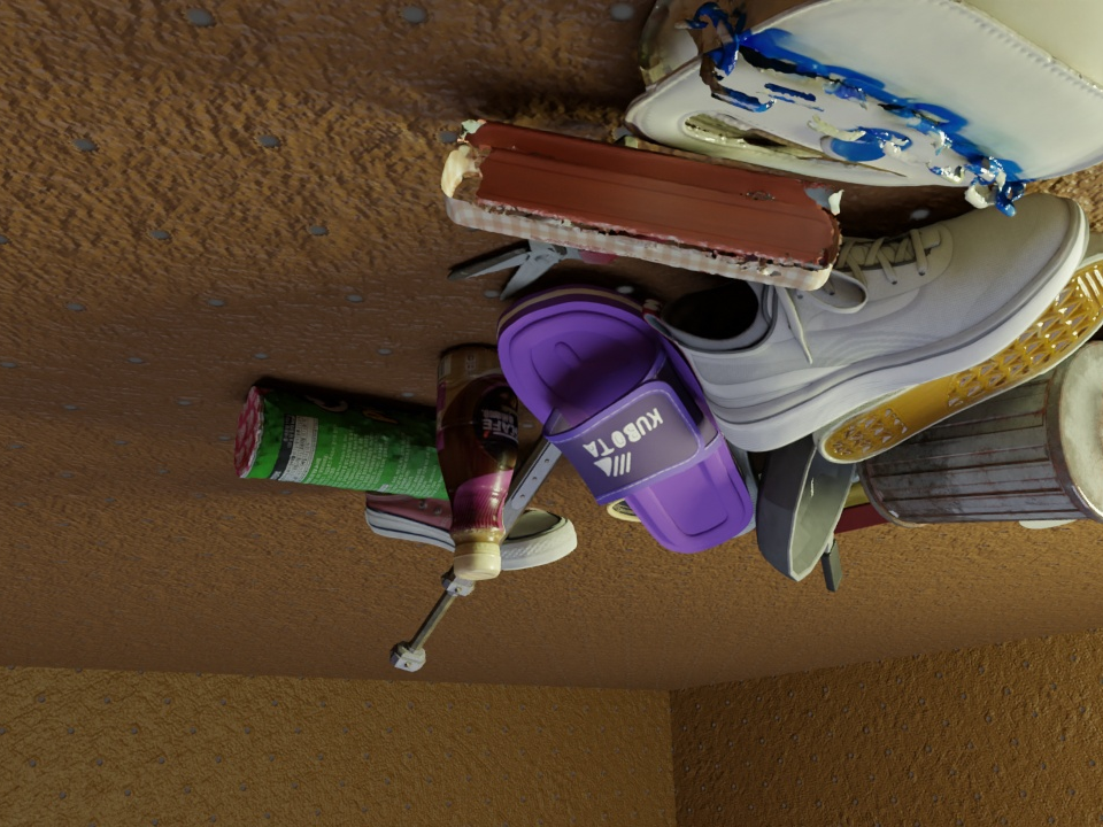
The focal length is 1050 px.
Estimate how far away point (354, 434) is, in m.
0.836
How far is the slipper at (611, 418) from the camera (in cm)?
72.6
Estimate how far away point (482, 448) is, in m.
0.737
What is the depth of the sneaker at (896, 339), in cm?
63.0
